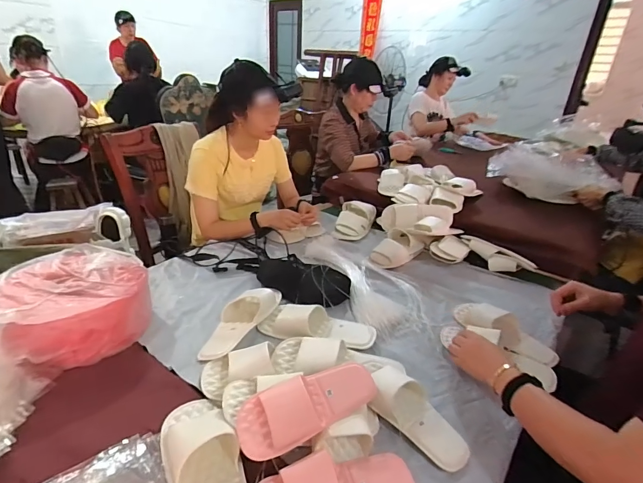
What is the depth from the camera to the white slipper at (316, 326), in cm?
84.8
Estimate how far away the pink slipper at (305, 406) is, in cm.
60.8
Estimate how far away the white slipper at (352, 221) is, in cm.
133.4
